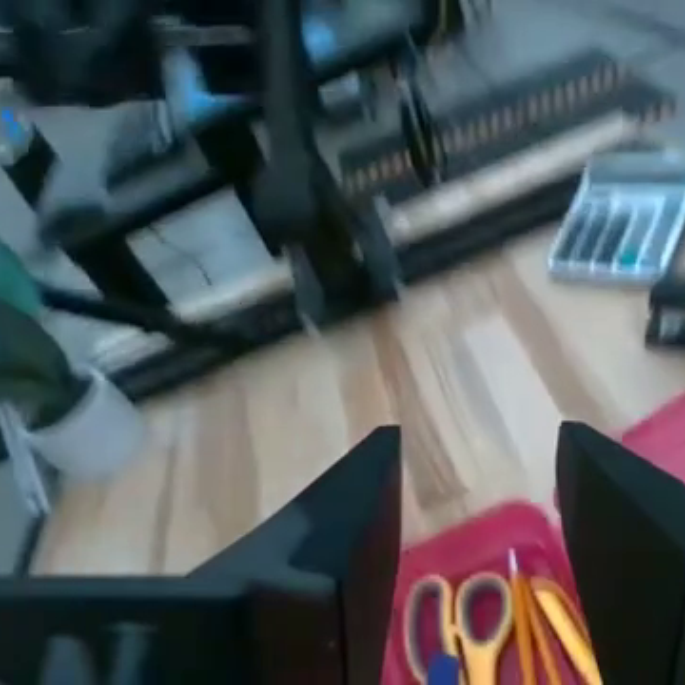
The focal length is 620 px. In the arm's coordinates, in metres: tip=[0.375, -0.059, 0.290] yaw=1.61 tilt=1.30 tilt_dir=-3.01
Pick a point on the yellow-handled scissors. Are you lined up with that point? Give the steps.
Yellow-handled scissors: at (474, 647)
Where the gripper would land, going straight down: below the image
Offset right in the image ≈ -0.070 m
Offset up in the image ≈ 0.109 m
Image right, in the arm's axes = (cos(yaw), sin(yaw)) = (cos(1.61), sin(1.61)) = (-0.039, 0.999)
Image up, in the arm's axes = (-sin(yaw), cos(yaw)) = (-0.999, -0.039)
Move = offset right × image right + offset up × image up = -0.070 × (-0.039, 0.999) + 0.109 × (-0.999, -0.039) = (-0.106, -0.074) m
Target = tip + move = (0.375, -0.059) + (-0.106, -0.074) = (0.269, -0.133) m
Length of the move = √((-0.106)² + (-0.074)²) = 0.129 m
Lined up (within 0.02 m)? 0.129 ≥ 0.02, so no
